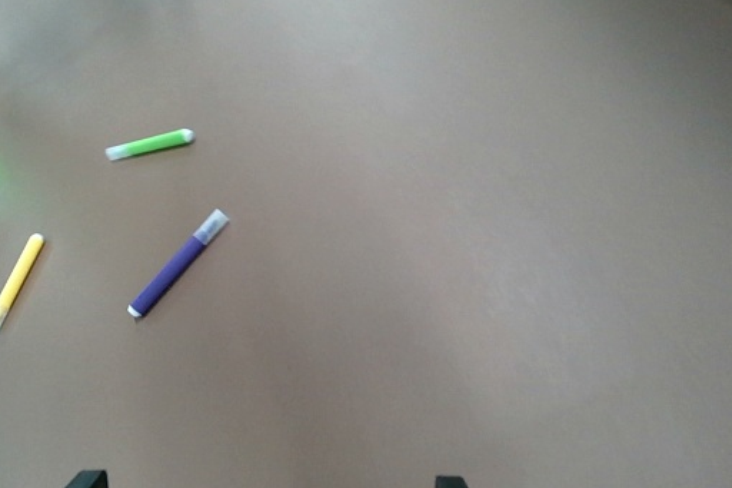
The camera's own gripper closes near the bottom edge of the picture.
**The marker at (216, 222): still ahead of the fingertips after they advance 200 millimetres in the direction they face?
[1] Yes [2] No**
1

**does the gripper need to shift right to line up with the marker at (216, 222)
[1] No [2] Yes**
1

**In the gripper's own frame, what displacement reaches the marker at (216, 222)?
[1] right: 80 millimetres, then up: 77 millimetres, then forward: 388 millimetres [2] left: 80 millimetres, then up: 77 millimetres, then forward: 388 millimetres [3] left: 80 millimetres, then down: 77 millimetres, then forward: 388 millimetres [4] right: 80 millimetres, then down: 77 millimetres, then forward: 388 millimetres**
2

